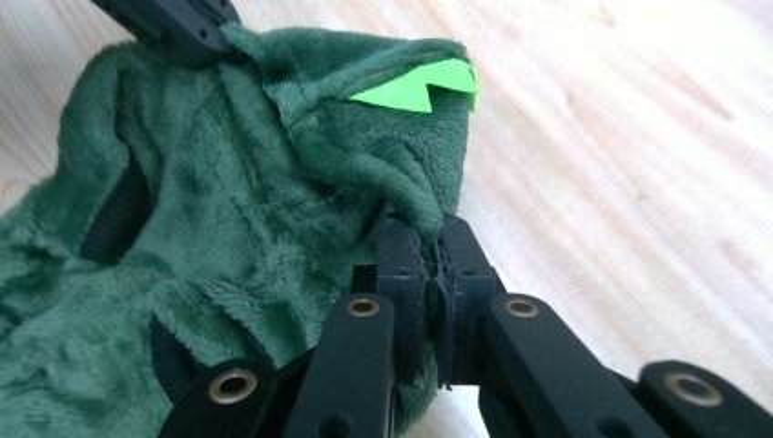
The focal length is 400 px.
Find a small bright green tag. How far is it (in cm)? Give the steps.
Location: (403, 93)
Opposite edges: (412, 70), (414, 110)
Size in the image = √((414 - 412)² + (110 - 70)²) = 40 px
Actual size ≈ 1.1 cm
Distance from the camera = focal length · actual size / size in the image = 400 · 1.1 / 40 = 11.0 cm
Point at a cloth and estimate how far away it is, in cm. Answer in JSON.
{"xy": [210, 203], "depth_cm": 12.4}
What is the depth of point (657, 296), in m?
0.156
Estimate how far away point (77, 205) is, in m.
0.126
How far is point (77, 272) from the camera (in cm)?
13.1
